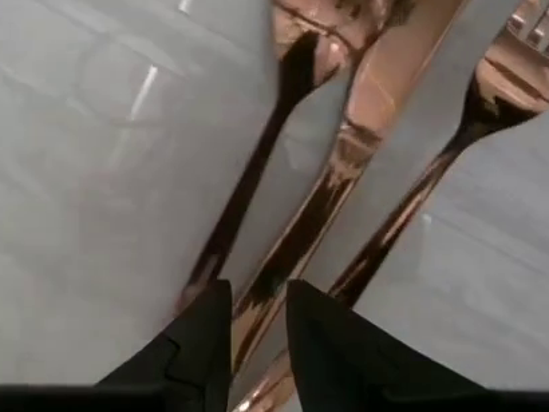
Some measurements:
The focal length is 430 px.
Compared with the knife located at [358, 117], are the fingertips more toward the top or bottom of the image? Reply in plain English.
The fingertips are nearer the bottom of the image than the knife located at [358, 117].
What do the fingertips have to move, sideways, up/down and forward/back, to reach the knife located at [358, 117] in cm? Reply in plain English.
I'd say 2.9cm to the right, 4.0cm up and 2.8cm forward.
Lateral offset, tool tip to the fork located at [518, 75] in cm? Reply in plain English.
7.4cm to the right, approximately.
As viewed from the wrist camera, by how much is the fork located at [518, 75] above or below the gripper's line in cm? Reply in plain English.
Jog 5.1cm up.
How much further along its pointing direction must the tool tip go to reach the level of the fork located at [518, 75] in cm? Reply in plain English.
3.2cm along the approach axis.
